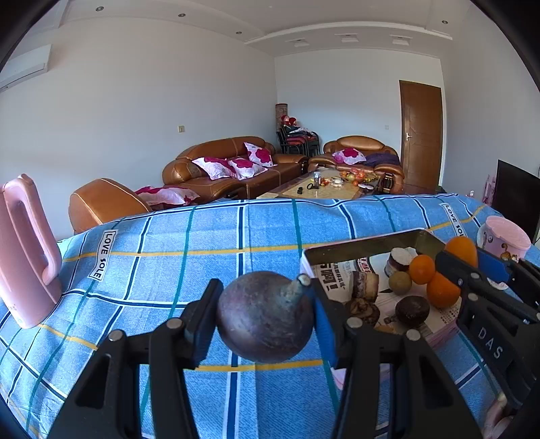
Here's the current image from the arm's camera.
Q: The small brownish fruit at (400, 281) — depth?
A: Approx. 189mm.
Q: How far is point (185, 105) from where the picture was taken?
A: Approx. 2219mm.
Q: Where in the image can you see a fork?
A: Can't see any fork.
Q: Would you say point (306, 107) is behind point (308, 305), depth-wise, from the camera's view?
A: Yes.
